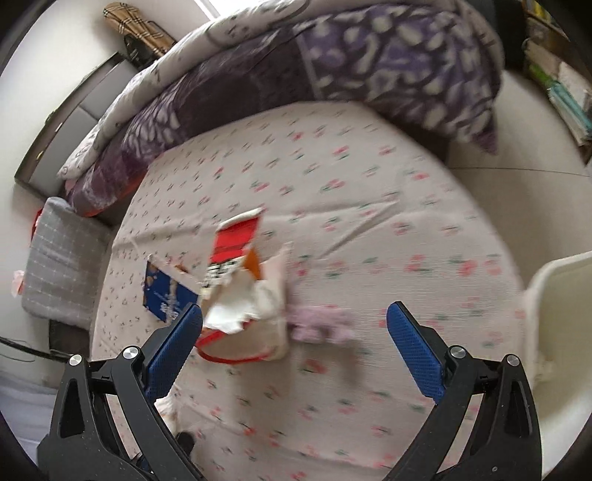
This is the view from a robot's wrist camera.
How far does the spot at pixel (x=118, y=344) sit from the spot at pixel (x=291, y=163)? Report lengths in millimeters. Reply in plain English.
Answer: The spot at pixel (x=291, y=163) and the spot at pixel (x=118, y=344) sit about 375mm from each other.
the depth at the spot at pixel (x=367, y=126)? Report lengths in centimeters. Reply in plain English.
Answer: The camera sees the spot at pixel (x=367, y=126) at a depth of 21.6cm.
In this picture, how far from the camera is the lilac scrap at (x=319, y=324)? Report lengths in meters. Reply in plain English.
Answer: From the lens, the lilac scrap at (x=319, y=324) is about 0.147m away.
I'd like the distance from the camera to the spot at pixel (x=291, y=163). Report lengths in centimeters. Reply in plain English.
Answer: From the viewpoint of this photo, the spot at pixel (x=291, y=163) is 22.6cm away.
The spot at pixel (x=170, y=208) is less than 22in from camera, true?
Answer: Yep
